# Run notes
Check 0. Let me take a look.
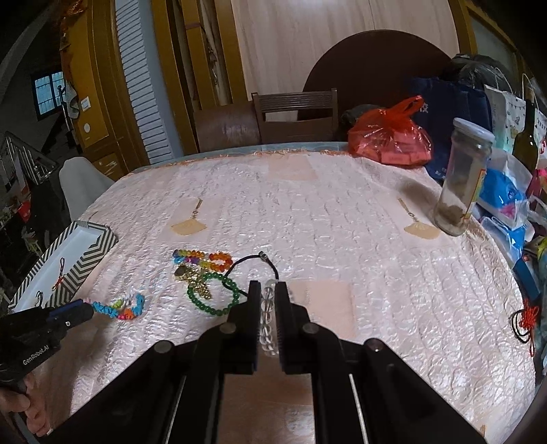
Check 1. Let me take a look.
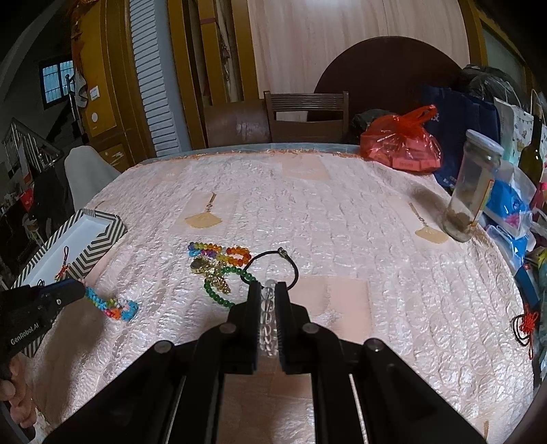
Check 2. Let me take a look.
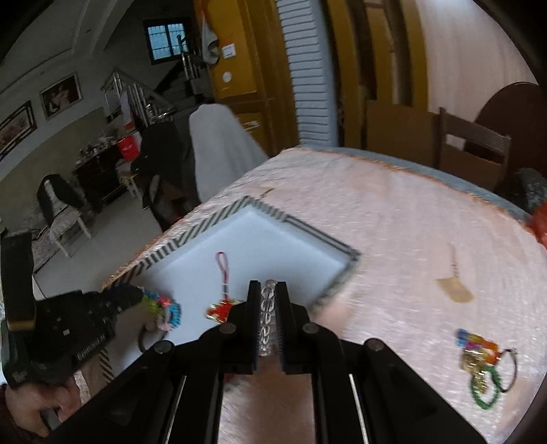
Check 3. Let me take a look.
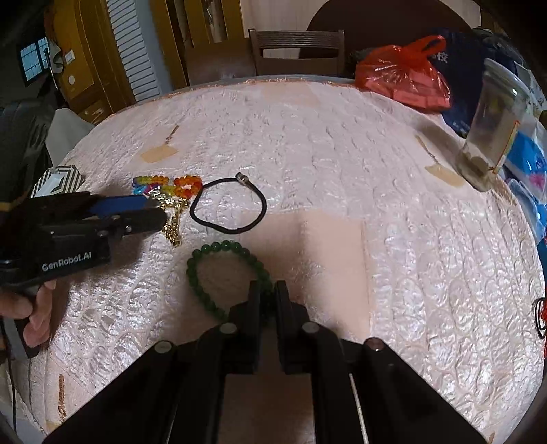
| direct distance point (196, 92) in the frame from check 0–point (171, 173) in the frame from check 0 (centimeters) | 72 |
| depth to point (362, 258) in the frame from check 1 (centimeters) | 24 |
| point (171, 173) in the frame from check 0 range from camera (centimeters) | 56 |
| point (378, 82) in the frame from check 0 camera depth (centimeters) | 75 |
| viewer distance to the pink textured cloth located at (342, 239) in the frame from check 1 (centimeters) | 27 |
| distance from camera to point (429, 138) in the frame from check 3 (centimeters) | 22 |
